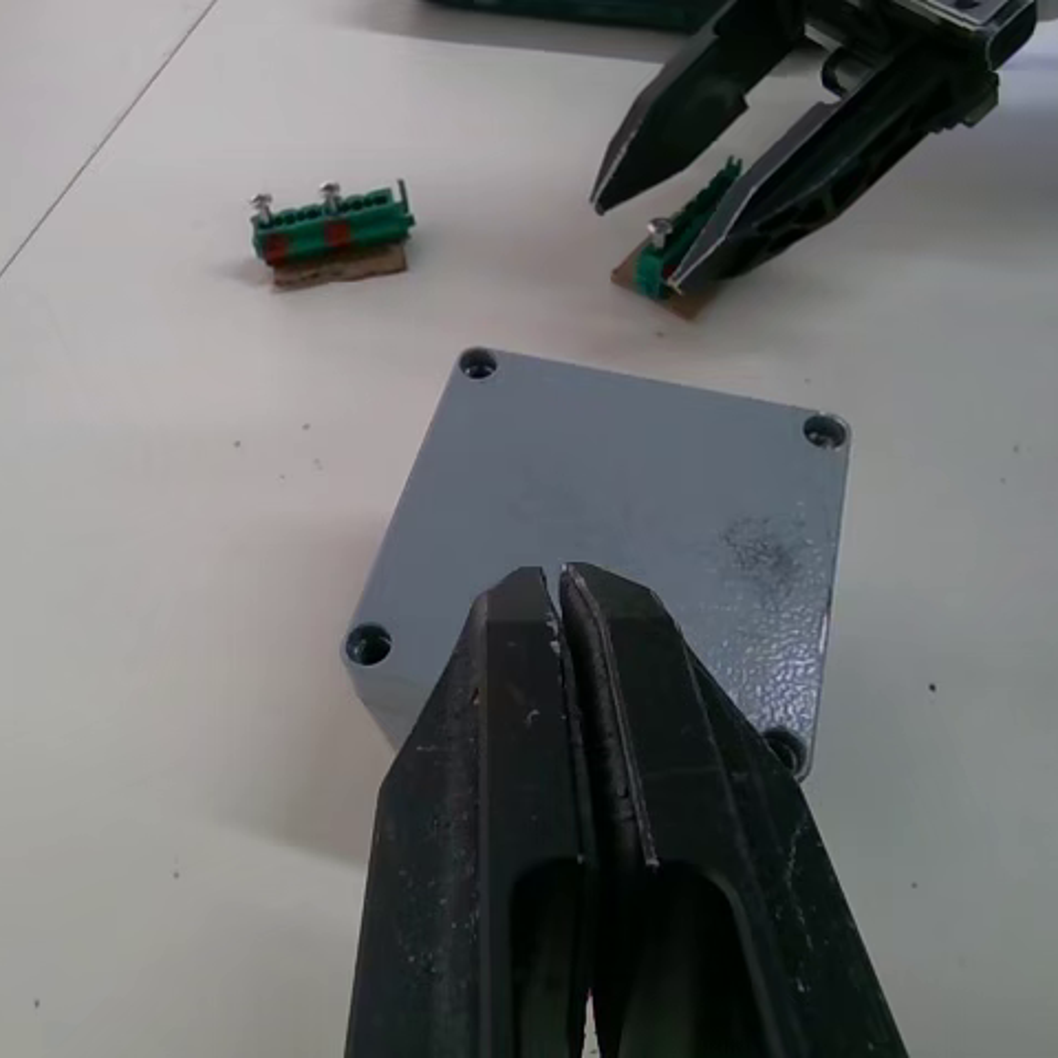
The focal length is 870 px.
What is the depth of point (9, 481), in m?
0.24
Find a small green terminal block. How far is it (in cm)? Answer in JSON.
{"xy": [373, 219], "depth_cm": 26.0}
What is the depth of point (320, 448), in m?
0.24
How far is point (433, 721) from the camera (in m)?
0.07
